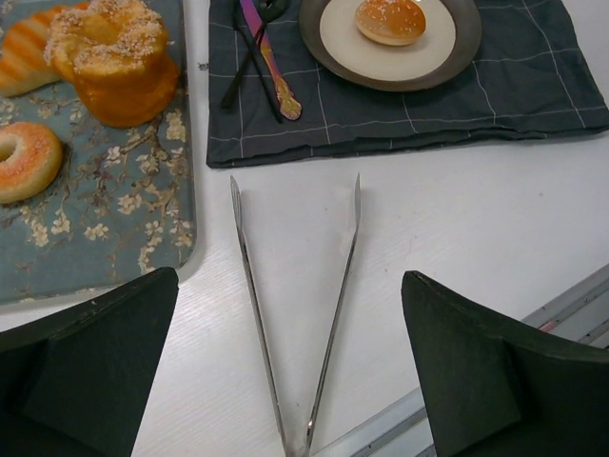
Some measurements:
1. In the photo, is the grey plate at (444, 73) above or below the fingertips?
Above.
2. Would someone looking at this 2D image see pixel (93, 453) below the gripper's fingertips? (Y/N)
Y.
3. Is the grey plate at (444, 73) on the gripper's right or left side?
Right.
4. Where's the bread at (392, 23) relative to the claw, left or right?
Right.
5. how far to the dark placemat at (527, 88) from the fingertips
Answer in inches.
17.3 inches.
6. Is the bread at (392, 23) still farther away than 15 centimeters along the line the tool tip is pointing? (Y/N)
Y.
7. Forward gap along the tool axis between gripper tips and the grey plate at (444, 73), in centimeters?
33.0 centimeters.
